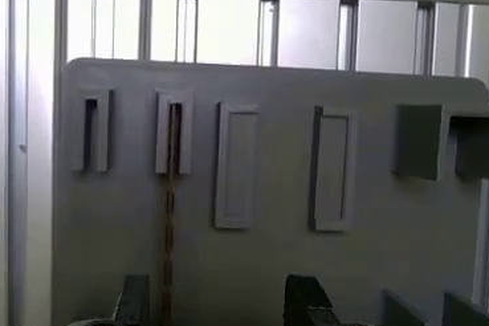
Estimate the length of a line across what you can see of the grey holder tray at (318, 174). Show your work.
True span ~ 20.6 cm
Edges: (56, 238), (473, 258)
Span in pixels = sqrt((473 - 56)**2 + (258 - 238)**2) = 417 px
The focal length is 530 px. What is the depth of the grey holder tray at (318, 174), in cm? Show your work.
Distance = focal length * true span / span in pixels = 530 * 20.6 / 417 = 26.2 cm
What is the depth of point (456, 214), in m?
0.26
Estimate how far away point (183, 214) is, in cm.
24.7
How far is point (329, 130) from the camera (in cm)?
24.3
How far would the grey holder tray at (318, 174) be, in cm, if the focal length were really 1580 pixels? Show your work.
Distance = focal length * true span / span in pixels = 1580 * 20.6 / 417 = 78.1 cm
